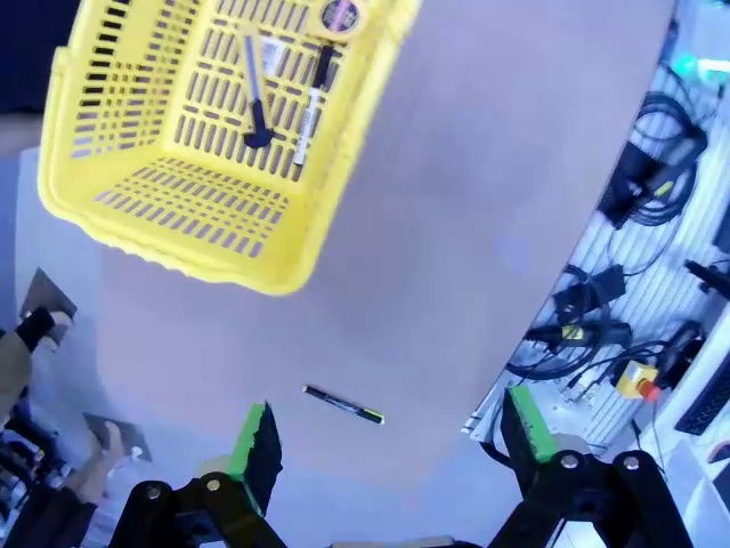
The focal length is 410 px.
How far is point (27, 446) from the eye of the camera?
1.78 m

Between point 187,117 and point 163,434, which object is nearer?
point 187,117

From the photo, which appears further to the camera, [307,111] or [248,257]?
[307,111]

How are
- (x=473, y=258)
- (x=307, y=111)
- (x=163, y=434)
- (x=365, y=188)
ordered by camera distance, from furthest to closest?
(x=163, y=434) > (x=473, y=258) > (x=365, y=188) > (x=307, y=111)

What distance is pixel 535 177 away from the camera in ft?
1.51

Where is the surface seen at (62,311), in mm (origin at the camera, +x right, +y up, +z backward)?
(-1396, -165, -1561)

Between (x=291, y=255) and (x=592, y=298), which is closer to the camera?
(x=291, y=255)

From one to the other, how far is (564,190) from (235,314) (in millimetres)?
456

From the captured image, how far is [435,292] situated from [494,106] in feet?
0.79

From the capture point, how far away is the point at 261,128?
0.42 metres

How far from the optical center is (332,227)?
0.49 m

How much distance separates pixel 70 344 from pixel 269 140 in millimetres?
1836

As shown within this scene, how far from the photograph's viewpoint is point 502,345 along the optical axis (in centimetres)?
55.2

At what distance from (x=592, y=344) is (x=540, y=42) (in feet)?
1.77

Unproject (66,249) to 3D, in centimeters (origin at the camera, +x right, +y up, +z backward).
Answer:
(-126.2, 11.2, -144.6)

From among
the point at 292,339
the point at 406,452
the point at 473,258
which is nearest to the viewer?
the point at 473,258

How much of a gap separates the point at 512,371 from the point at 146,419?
5.903ft

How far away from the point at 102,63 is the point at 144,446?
2147 mm

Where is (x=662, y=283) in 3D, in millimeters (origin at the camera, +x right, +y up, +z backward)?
(597, -16, -667)

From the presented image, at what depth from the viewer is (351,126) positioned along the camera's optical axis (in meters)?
0.26

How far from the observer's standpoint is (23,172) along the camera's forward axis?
131.7 cm

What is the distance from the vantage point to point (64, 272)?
1487 millimetres

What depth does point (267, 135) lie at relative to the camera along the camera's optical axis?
16.85 inches
